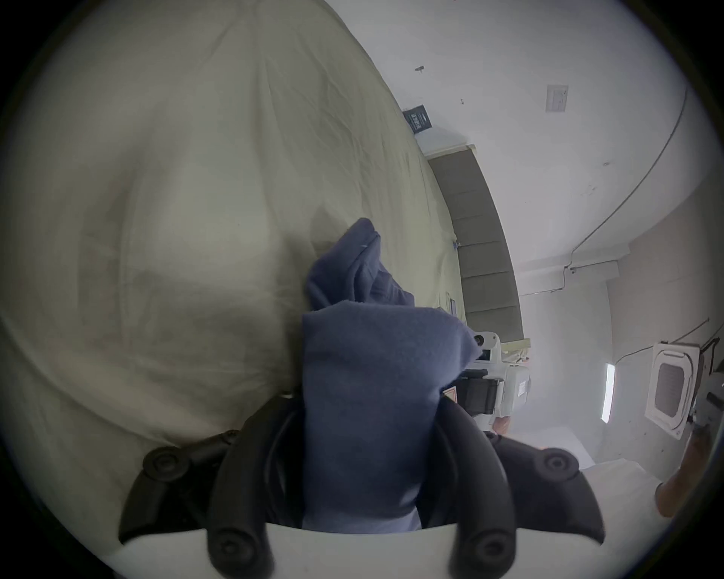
The point at (378,132) from the point at (314,347), distance (inches)?
I get 14.2 inches.
dist the point at (258,420) to the point at (252,181) (inches)?
About 4.2 inches, straight-line.
The point at (314,347) — depth (inches)?
Approximately 3.5 inches.
does the point at (258,420) sit further than 1 inch away from the lens
Yes.
Please determine how far apart the point at (254,255) and the point at (382,343) are. Use inches.
That's roughly 2.7 inches.
Could you estimate how far the point at (378,132) is from the camera (inches)?
Depth: 11.7 inches.
